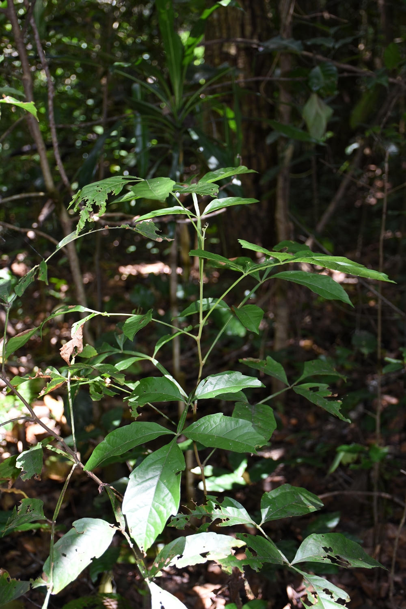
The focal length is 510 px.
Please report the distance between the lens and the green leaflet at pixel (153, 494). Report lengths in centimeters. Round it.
47 centimeters.
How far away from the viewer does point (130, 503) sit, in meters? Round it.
0.47 meters.
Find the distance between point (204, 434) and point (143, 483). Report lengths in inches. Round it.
3 inches.
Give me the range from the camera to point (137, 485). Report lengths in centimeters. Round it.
48 centimeters.
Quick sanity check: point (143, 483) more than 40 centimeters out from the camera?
Yes.
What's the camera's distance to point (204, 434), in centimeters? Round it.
52 centimeters.
